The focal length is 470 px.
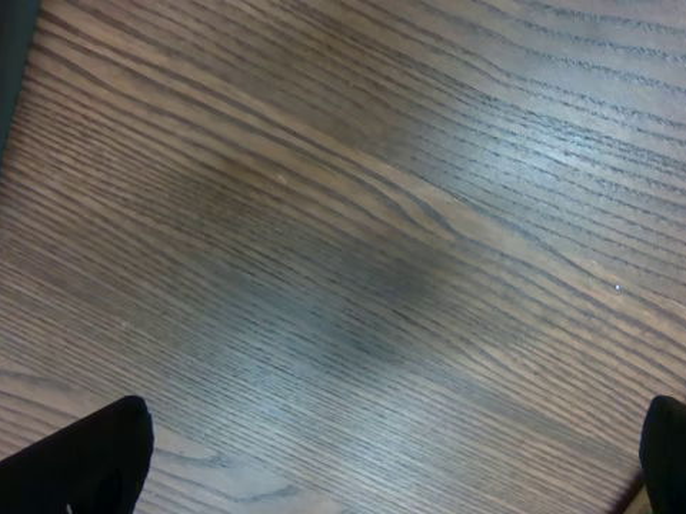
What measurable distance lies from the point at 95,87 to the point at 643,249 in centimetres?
23.9

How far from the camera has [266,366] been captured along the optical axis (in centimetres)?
22.1

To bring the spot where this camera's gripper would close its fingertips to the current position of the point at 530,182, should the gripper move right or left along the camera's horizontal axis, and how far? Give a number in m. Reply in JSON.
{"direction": "right", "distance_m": 0.069}

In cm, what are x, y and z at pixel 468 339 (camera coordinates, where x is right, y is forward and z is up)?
(5.6, 20.4, -3.7)

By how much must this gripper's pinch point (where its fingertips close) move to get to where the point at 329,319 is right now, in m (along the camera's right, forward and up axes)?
(-0.014, 0.116, 0.006)

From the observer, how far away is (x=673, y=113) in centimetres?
17.2

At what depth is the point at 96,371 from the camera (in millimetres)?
233

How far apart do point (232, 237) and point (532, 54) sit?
0.14 meters

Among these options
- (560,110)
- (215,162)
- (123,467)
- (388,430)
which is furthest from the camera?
(388,430)

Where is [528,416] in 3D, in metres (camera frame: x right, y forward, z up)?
(0.087, 0.209, -0.075)

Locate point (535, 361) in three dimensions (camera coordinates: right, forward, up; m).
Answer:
(0.087, 0.203, -0.048)

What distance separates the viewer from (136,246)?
0.703 feet

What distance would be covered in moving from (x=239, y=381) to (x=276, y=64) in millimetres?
142

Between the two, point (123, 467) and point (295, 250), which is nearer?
point (123, 467)

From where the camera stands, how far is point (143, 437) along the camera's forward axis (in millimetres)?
98

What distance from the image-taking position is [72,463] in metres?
0.08

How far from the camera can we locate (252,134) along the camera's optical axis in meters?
0.20

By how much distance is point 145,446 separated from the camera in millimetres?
98

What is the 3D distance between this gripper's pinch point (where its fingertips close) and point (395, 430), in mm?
136

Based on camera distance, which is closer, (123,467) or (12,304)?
(123,467)

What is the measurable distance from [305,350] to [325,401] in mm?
28

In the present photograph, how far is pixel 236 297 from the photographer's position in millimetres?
214

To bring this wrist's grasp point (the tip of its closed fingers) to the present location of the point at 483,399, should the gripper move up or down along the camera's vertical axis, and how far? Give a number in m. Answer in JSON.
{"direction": "down", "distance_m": 0.032}

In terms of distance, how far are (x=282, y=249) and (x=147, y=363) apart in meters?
0.09

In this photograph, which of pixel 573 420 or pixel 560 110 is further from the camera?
pixel 573 420

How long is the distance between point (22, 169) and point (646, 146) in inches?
10.36

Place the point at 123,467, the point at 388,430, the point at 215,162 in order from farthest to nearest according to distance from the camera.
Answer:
the point at 388,430 → the point at 215,162 → the point at 123,467
